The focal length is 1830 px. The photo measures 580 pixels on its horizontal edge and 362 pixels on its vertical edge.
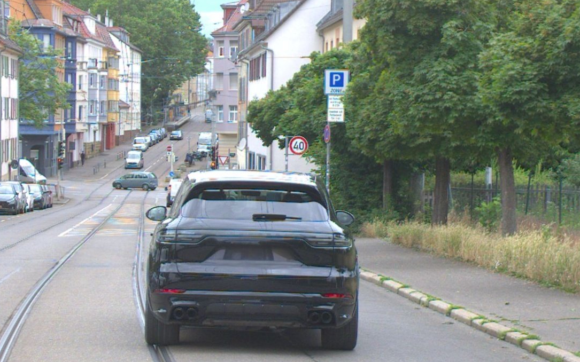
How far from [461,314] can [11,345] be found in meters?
7.81

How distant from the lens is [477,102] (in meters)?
32.3

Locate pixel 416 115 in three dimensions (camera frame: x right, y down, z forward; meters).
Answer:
(2.29, -1.19, 33.35)

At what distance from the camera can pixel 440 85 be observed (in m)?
32.7

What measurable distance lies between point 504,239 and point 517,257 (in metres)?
3.38

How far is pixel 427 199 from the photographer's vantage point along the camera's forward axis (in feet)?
167

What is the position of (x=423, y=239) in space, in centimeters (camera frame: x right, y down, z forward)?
(308, 135, 4234)

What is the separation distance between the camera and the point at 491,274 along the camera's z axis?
99.5ft

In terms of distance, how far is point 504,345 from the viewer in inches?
752

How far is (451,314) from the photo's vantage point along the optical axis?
76.5 feet

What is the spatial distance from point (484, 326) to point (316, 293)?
19.6 ft

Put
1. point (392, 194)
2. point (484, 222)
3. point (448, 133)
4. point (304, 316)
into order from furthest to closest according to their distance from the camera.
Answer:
point (392, 194), point (484, 222), point (448, 133), point (304, 316)

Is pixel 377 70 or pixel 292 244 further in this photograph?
pixel 377 70

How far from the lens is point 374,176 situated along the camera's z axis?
171 ft

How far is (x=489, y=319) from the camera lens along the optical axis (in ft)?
70.9

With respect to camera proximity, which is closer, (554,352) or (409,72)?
(554,352)

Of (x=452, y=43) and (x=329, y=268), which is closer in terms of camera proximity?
(x=329, y=268)

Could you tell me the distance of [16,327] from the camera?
19.0 meters

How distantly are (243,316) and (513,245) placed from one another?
1672cm

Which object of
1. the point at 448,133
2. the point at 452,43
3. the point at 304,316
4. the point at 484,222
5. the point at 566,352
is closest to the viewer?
the point at 304,316

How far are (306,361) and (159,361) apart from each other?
1.31 m

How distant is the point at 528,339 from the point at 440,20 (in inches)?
566

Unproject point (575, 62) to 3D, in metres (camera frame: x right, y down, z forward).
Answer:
(3.88, -1.60, 25.10)
